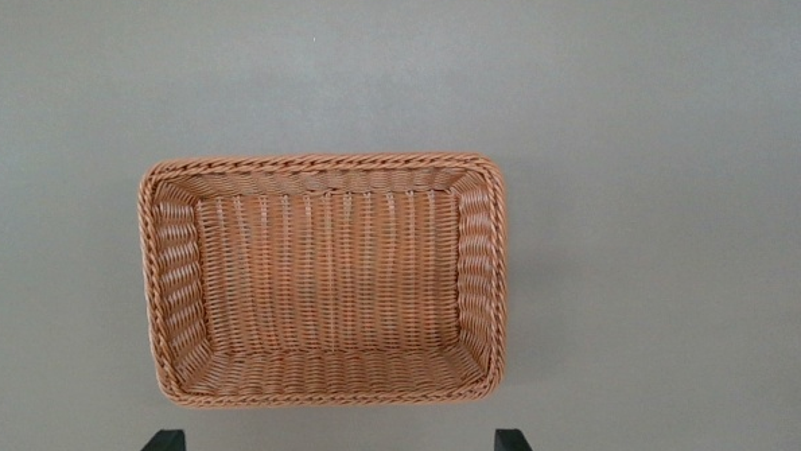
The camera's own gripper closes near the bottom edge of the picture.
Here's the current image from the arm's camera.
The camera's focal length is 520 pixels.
[request] lateral offset of the brown basket @ (323, 166) from the end effector's fingertips. In centimeters, please. Use a full sentence.
[reply] I need to move sideways to line up with the brown basket @ (323, 166), and the move is 3.7 centimeters left.
[request] Tell me the along-axis distance from the gripper's tips to the brown basket @ (323, 166). In centimeters, please. Use a full sentence.
[reply] Measured along the approach axis, the fingertips are short of the brown basket @ (323, 166) by 32.4 centimeters.
[request] need the TCP aimed at the brown basket @ (323, 166), camera frame up or down? Use a full sentence.
[reply] To line up on the brown basket @ (323, 166), the camera view shows the gripper should go up.
